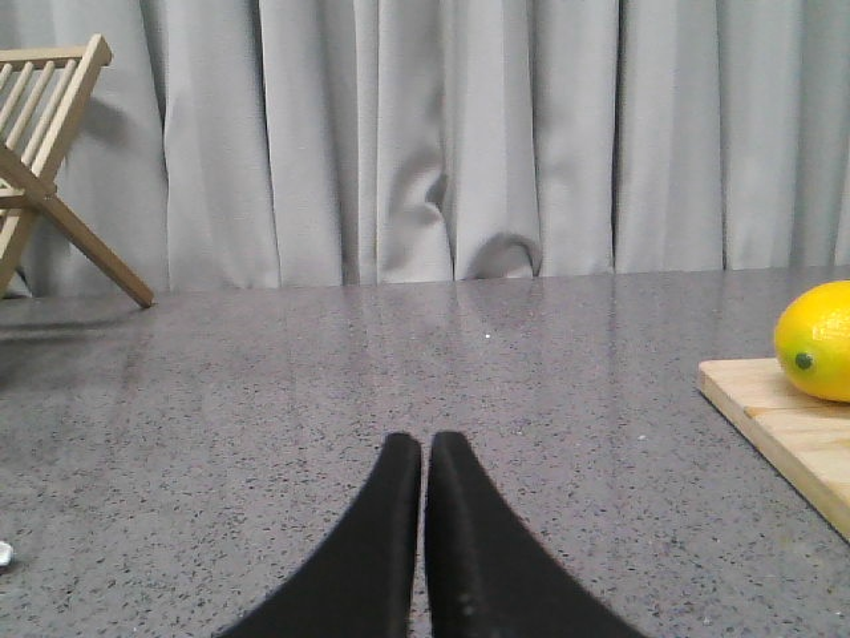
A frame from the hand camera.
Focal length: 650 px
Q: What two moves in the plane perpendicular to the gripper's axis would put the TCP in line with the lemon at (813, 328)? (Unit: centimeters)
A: 19.8 right, 6.2 down
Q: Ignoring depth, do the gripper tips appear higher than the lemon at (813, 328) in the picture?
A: no
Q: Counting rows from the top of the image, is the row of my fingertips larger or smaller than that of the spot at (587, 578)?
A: smaller
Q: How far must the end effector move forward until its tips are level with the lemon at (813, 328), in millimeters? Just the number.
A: 205
